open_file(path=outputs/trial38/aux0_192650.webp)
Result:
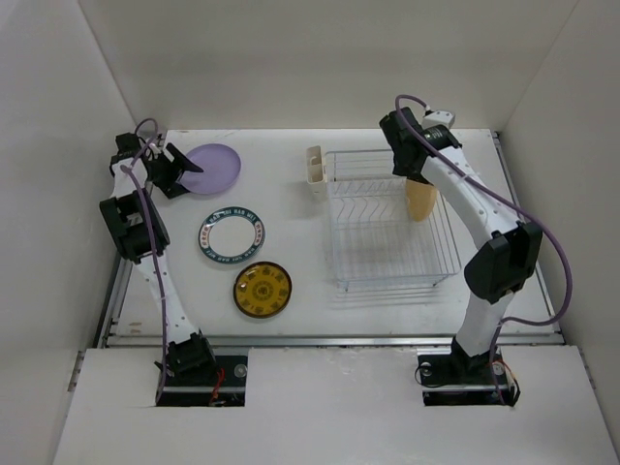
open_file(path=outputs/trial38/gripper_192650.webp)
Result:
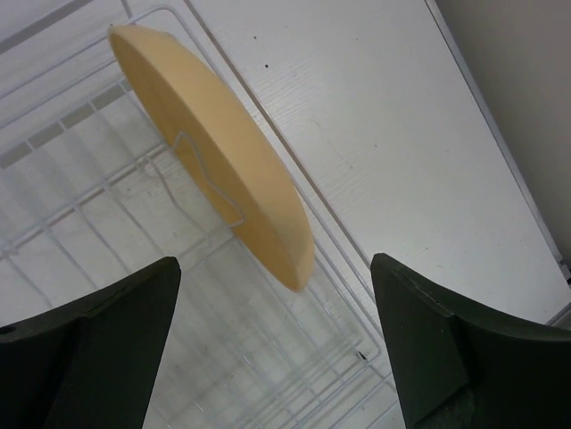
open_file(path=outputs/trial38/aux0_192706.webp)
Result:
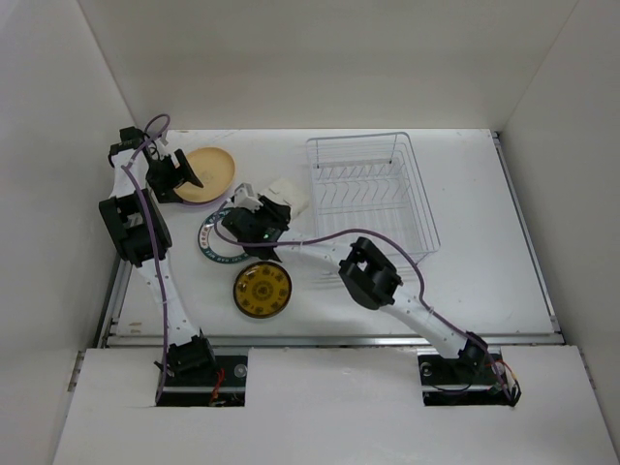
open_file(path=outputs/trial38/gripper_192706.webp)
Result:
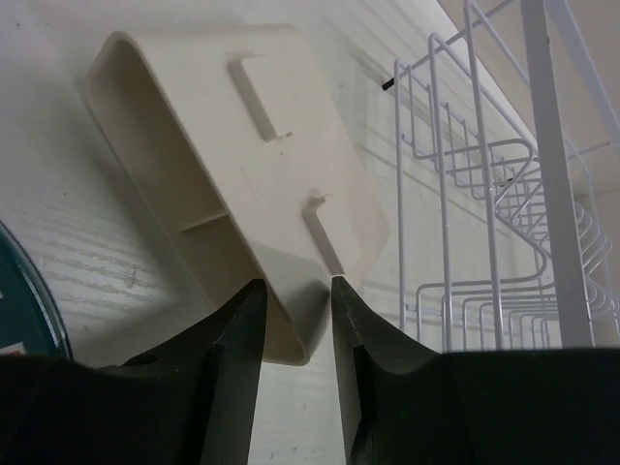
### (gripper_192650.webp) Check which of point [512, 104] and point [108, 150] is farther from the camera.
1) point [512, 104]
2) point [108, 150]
1)

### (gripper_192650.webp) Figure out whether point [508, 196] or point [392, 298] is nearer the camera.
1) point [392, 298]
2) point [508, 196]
1)

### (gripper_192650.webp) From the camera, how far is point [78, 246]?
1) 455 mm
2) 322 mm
2)

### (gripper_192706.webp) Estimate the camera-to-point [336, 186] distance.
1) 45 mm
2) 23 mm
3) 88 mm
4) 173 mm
4)

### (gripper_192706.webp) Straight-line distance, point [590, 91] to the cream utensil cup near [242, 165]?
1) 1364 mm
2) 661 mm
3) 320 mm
3)

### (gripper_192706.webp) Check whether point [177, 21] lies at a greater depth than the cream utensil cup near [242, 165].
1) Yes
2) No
1)

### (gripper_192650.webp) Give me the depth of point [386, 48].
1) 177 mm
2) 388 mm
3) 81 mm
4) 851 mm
2)

